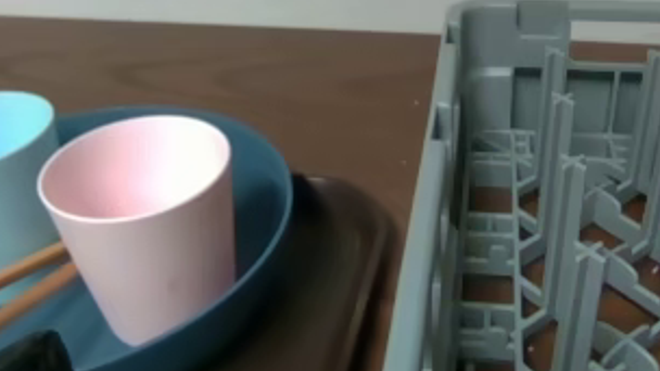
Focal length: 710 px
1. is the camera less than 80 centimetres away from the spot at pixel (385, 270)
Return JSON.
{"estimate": true}
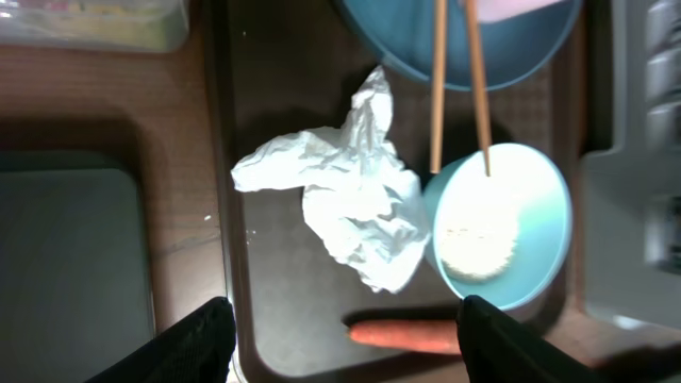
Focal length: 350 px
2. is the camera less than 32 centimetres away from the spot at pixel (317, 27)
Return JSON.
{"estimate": true}
